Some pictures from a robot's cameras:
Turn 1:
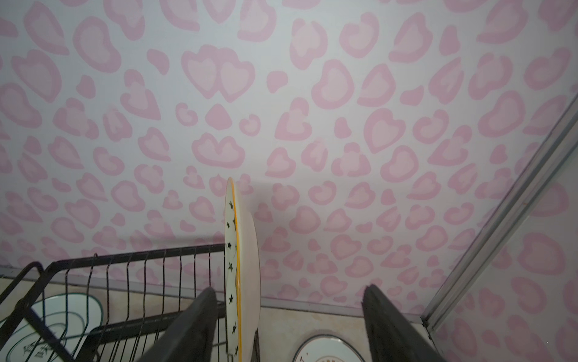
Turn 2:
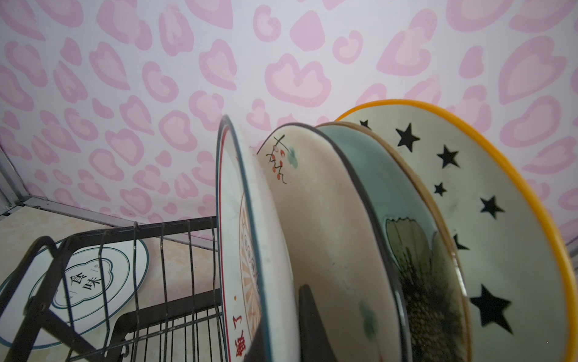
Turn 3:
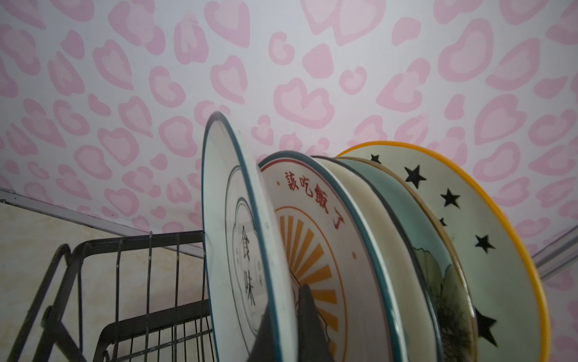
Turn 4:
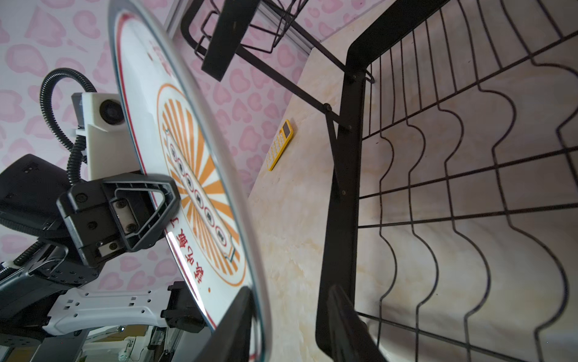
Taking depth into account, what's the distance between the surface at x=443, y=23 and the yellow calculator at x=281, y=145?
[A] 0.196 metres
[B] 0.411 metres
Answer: [B]
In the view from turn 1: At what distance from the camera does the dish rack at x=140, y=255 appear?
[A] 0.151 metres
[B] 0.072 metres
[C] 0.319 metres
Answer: [C]
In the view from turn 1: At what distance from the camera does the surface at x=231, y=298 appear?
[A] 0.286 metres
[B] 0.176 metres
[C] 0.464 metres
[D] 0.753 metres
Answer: [B]
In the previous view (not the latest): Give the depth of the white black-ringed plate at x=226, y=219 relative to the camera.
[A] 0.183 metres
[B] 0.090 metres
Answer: [A]
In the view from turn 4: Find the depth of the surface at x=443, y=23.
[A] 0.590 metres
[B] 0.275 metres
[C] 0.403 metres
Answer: [B]
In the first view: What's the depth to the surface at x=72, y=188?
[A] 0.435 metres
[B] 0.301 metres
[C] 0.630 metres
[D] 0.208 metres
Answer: [A]
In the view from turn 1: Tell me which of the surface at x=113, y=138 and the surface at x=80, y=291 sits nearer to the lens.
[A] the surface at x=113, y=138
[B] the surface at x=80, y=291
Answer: [A]
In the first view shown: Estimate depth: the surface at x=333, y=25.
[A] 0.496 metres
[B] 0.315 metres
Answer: [B]
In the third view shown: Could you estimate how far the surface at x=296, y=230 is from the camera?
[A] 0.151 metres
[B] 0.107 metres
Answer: [A]
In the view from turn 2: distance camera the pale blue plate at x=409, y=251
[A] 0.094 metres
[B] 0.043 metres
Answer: [A]
